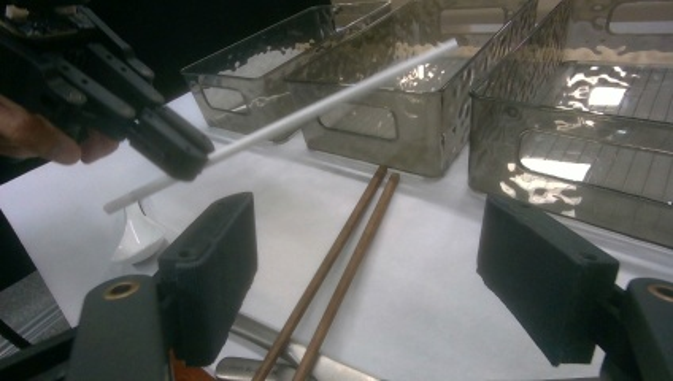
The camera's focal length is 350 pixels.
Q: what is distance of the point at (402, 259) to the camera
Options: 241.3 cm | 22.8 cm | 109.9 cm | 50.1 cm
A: 22.8 cm
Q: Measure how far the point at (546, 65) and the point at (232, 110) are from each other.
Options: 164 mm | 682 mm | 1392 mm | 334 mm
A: 334 mm
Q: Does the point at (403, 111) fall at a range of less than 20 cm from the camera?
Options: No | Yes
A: No
